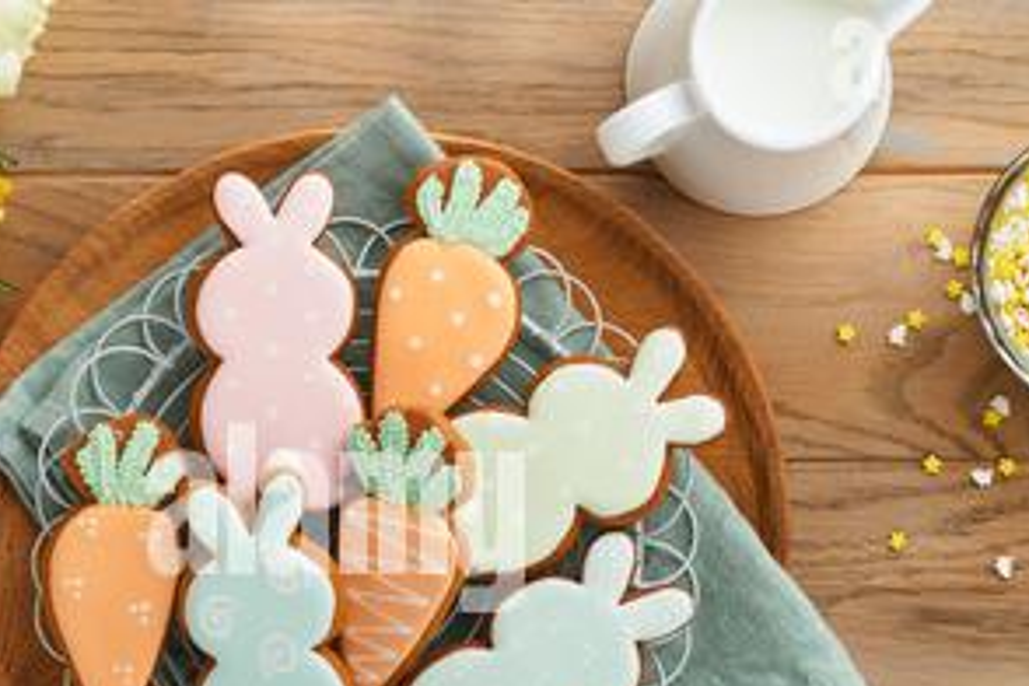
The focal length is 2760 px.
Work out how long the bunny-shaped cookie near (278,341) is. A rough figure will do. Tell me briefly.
The physical length of the bunny-shaped cookie near (278,341) comes to roughly 5 inches.
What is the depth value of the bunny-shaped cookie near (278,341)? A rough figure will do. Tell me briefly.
The bunny-shaped cookie near (278,341) lies at roughly 39 inches from the camera.
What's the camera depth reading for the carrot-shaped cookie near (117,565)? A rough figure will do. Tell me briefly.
The carrot-shaped cookie near (117,565) has a depth from the camera of 39 inches.
